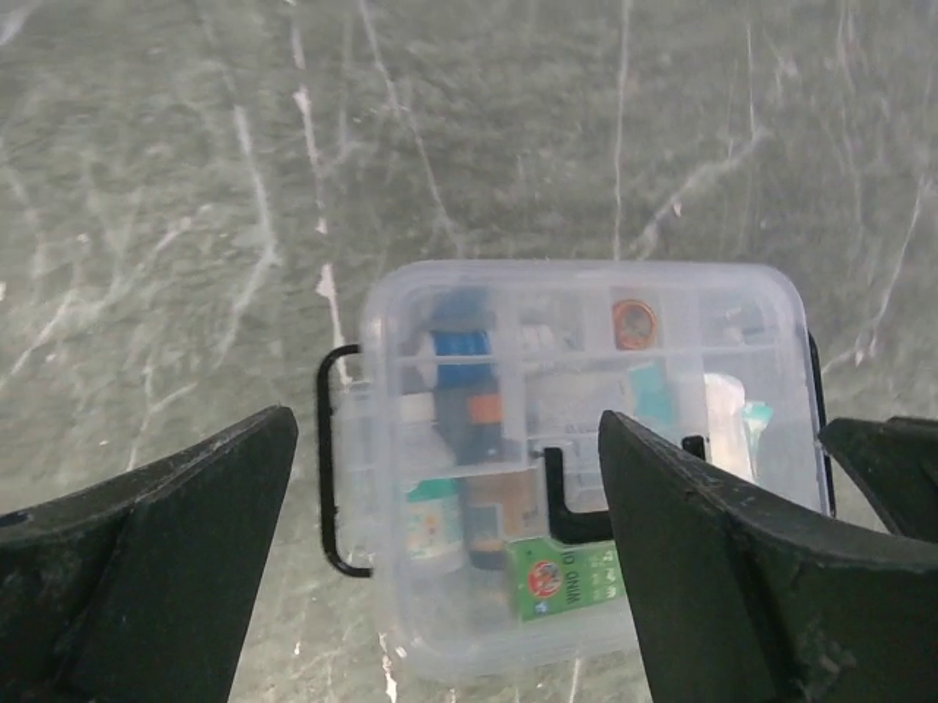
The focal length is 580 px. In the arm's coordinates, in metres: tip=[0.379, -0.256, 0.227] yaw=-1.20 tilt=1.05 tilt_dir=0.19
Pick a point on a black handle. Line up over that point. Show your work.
Black handle: pixel (340, 563)
Going straight down, the gripper lands at: (411, 432)
Gap right in the picture ≈ -0.017 m
Gap up in the picture ≈ -0.074 m
Picture right, in the arm's axes = (cos(yaw), sin(yaw)) = (cos(-1.20), sin(-1.20)) = (0.362, -0.932)
Picture up, in the arm's axes = (-sin(yaw), cos(yaw)) = (0.932, 0.362)
Move = gap right · picture right + gap up · picture up = -0.017 · (0.362, -0.932) + (-0.074) · (0.932, 0.362) = (-0.075, -0.011) m
Target = tip + move = (0.379, -0.256) + (-0.075, -0.011) = (0.304, -0.267) m
Distance to move = √((-0.075)² + (-0.011)²) = 0.076 m
Lined up before moving (within 0.02 m)? 0.076 ≥ 0.02, so no
